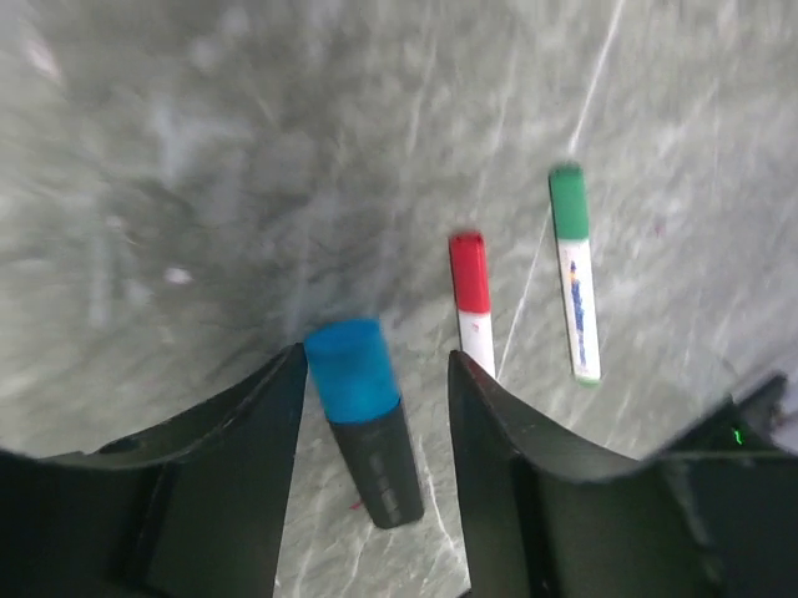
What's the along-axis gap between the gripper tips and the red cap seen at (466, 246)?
About 4 cm
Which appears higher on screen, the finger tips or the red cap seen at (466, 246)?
The red cap seen at (466, 246)
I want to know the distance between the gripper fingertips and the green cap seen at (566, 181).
About 10 cm
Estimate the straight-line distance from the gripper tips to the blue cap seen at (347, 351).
About 1 cm
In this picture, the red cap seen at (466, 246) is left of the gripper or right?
Right
